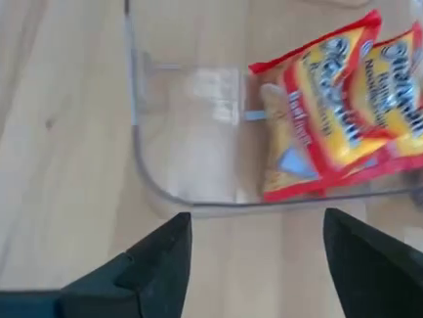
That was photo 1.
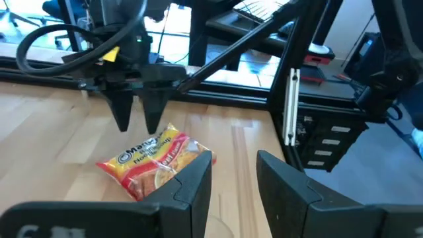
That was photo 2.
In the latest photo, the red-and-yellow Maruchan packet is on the left.
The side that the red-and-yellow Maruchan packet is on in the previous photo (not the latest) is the right.
